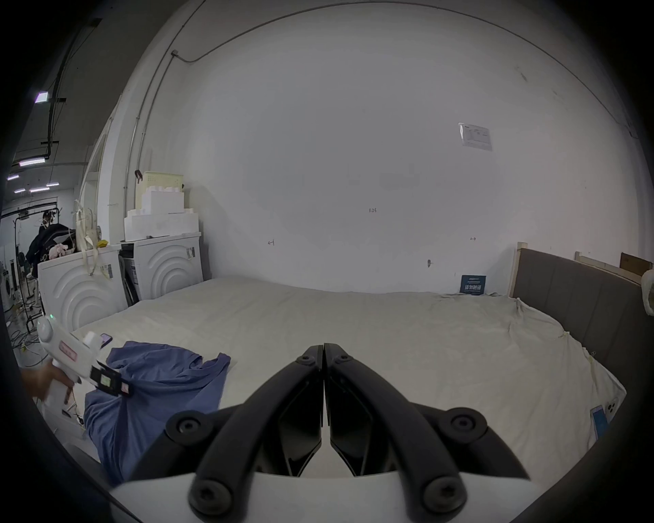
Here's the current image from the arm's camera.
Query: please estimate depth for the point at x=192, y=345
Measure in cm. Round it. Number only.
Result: 49
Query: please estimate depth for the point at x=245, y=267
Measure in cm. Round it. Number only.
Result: 132
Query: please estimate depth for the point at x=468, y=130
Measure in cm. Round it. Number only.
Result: 77
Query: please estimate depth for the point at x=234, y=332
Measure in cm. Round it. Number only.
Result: 60
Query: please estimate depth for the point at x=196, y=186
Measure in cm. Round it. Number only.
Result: 133
